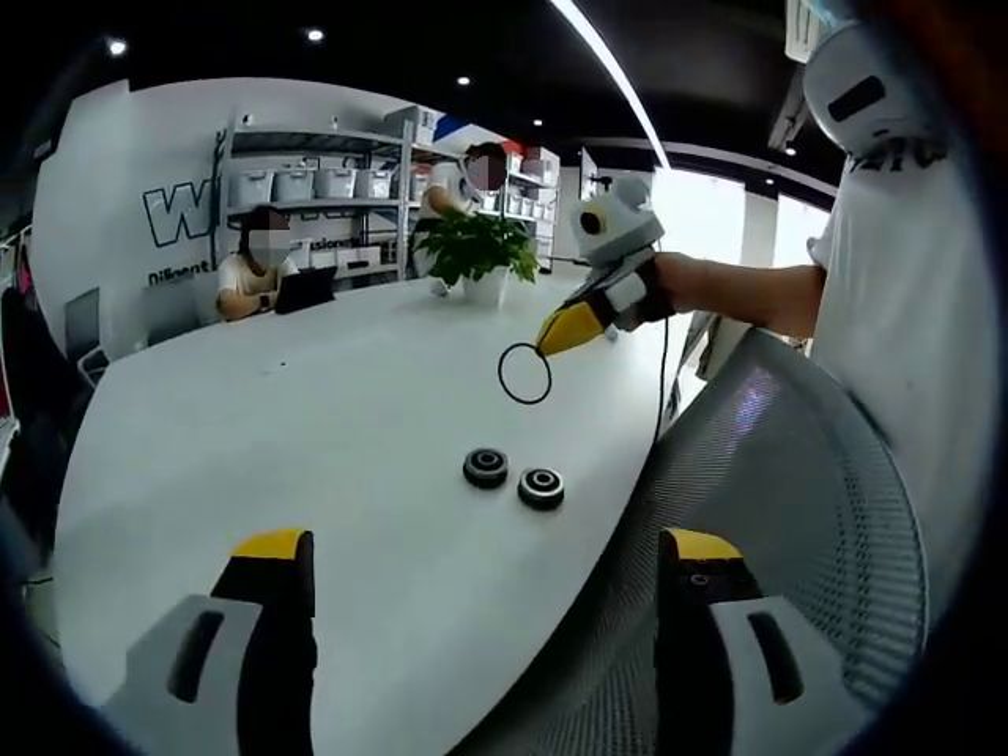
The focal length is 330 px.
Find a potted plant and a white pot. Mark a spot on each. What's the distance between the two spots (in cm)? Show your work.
Potted plant: pixel (474, 248), depth ≈ 90.3 cm
White pot: pixel (484, 292), depth ≈ 98.5 cm
Gap in the image plane ≈ 11.5 cm
Depth gap = 98.5 − 90.3 = 8.2 cm
Total distance = √(gap in the image plane² + depth gap²) = √(11.5² + 8.2²) = 14.1 cm
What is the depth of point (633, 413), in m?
0.456
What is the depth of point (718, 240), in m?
4.258
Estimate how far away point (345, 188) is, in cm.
191.9
